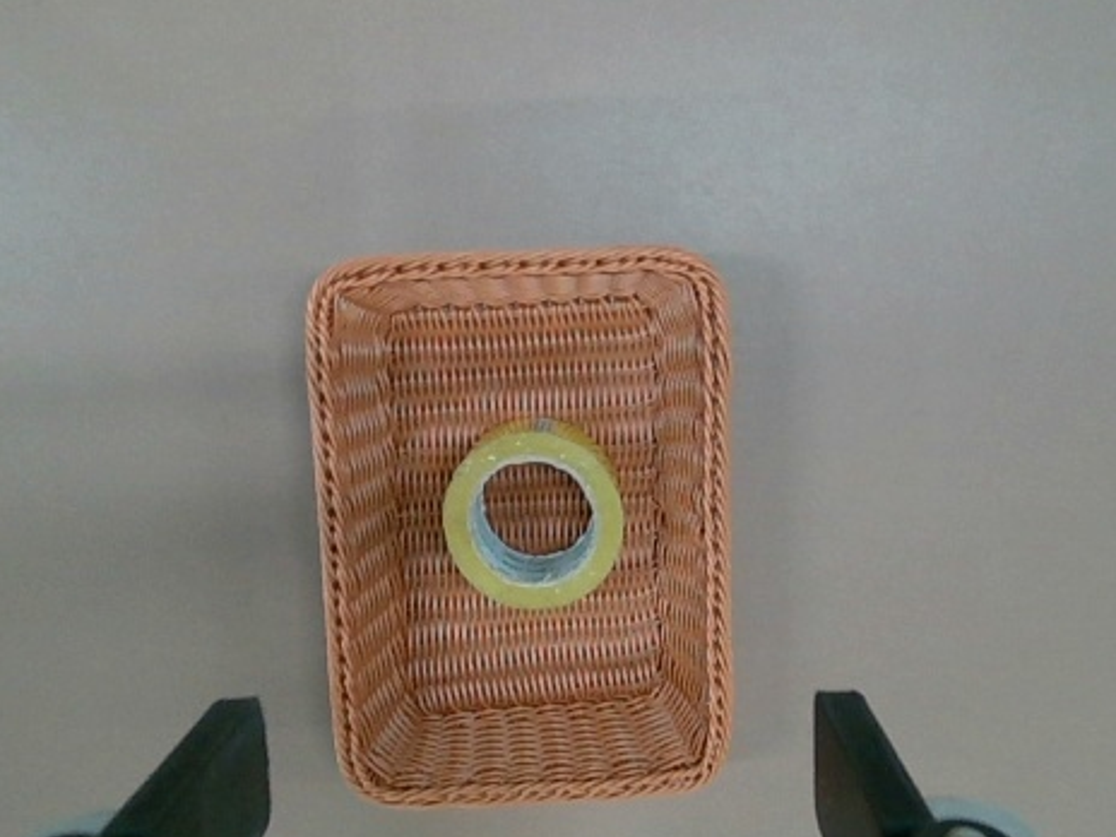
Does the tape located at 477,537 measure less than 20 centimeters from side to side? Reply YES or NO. YES
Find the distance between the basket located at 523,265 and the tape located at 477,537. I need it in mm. Estimated: 171 millimeters.
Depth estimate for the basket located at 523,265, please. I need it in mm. The basket located at 523,265 sits about 547 millimeters away.
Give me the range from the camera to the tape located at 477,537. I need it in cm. Around 57.8 centimeters.
